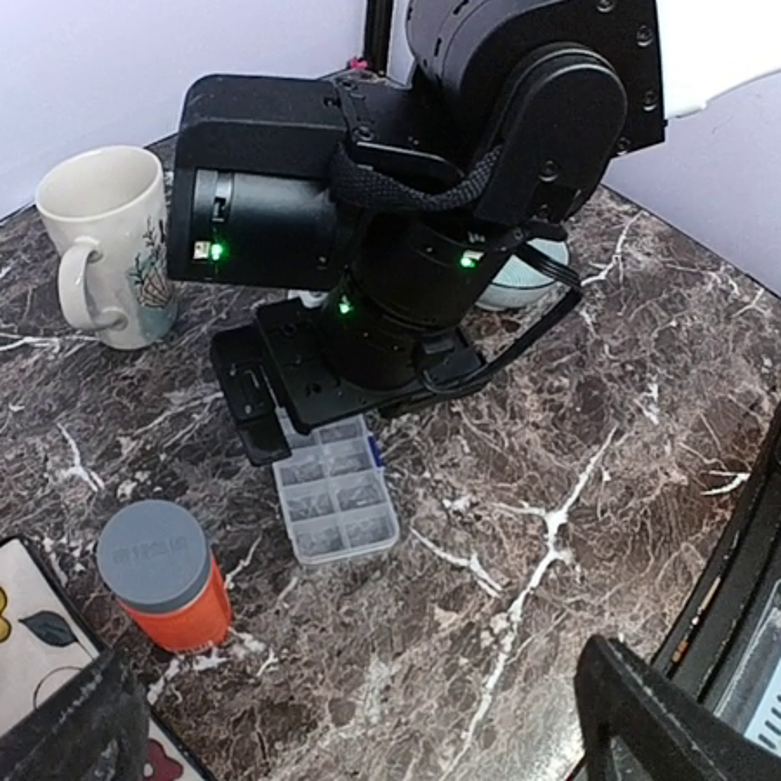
Q: Pushed sideways the short way to the frame's border, which border does the orange bottle near 160,575 hit, left or right?
A: Left.
Q: To move the flowered tray near 2,615 off the picture by the shortest route, should it be slid right or left?
A: Left.
Q: Suppose the lens is sharp at the distance of the cream mug near 113,243. Is the orange bottle near 160,575 blurry from being in front of the focus or behind the focus?
A: In front of the focus.
